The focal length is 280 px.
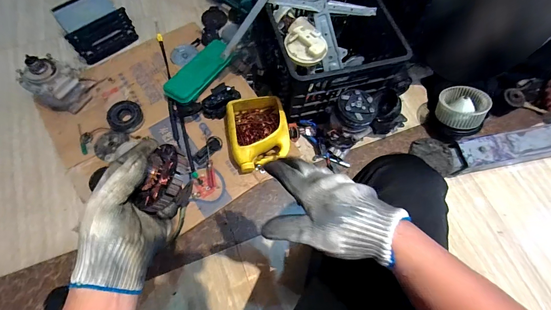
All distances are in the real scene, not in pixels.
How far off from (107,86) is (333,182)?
3.326 feet

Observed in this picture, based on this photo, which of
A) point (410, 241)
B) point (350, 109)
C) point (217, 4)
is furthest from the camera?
point (217, 4)

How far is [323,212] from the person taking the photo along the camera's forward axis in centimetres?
27.1

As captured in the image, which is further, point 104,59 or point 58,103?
point 104,59

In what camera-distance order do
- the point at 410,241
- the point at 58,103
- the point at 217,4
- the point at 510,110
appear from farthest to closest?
the point at 217,4, the point at 510,110, the point at 58,103, the point at 410,241

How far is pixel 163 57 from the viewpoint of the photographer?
105.1 centimetres

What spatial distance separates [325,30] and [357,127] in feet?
1.023

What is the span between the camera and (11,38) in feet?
3.541

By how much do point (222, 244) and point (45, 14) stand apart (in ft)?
3.919

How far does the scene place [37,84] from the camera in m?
0.829

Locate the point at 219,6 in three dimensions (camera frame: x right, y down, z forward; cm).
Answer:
(-23.4, -62.1, 115.8)

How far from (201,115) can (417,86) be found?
79.7cm

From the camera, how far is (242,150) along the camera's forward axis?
801 millimetres

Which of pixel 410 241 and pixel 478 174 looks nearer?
pixel 410 241

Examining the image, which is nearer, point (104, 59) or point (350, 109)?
point (350, 109)

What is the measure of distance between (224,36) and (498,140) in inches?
39.36

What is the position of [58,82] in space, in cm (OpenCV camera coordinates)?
(-66.6, -22.3, 85.1)

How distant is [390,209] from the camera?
26.9 centimetres

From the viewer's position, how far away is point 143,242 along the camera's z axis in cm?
28.6

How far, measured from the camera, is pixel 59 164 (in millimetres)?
841

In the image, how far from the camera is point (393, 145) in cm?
95.7

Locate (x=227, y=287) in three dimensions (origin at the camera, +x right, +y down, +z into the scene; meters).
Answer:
(-0.132, 0.360, 0.753)

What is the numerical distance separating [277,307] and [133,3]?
1.295 meters
